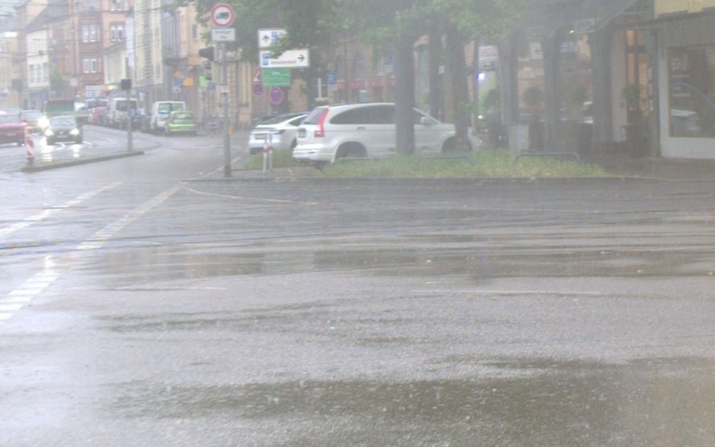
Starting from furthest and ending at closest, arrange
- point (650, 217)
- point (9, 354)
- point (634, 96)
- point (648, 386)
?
point (634, 96) > point (650, 217) > point (9, 354) > point (648, 386)

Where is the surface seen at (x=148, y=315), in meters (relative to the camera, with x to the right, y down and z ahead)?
(-1.57, 0.68, 17.43)

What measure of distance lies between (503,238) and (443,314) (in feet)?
33.8

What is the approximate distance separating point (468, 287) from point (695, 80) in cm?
3745

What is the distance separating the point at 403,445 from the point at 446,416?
3.62ft

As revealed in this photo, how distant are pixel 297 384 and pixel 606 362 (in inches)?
77.0

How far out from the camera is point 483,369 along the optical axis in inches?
552

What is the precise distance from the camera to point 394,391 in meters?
13.1

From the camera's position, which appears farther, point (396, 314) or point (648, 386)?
point (396, 314)

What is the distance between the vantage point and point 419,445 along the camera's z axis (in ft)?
35.7

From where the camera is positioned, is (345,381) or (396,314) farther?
(396,314)

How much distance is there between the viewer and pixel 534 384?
43.7 ft

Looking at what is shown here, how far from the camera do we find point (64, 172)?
64705mm

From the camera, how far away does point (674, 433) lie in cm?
1140

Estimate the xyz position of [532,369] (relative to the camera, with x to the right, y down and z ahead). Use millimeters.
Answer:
(1028, 852, 13766)

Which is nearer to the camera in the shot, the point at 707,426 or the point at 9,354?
the point at 707,426

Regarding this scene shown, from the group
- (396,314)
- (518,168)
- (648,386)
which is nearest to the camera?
(648,386)

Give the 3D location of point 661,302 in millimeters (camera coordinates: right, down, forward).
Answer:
(2297, 594, 17743)

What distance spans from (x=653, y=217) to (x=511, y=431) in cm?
2071

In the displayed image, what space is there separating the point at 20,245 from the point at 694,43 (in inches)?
1215

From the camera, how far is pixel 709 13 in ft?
177

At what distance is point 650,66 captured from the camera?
6208 cm

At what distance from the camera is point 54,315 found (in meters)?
17.4
